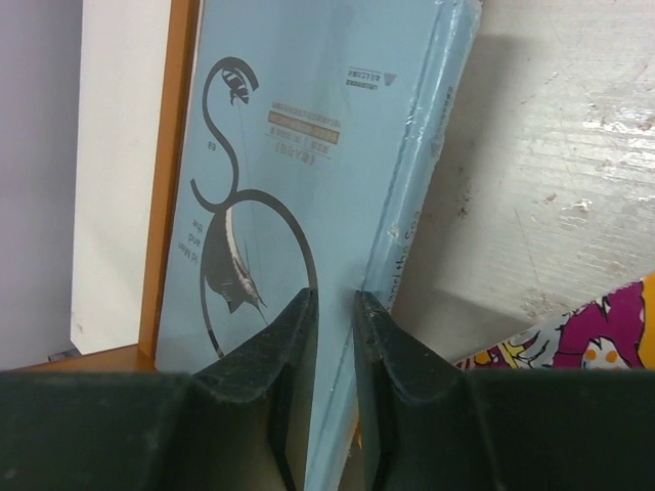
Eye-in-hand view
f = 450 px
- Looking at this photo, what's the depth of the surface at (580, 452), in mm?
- 30 mm
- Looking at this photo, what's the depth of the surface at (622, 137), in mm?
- 128 mm
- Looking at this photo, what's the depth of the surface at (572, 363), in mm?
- 128 mm
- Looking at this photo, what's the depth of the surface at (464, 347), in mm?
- 169 mm
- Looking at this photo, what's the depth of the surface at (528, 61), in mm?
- 146 mm
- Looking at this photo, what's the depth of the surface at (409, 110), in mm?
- 137 mm
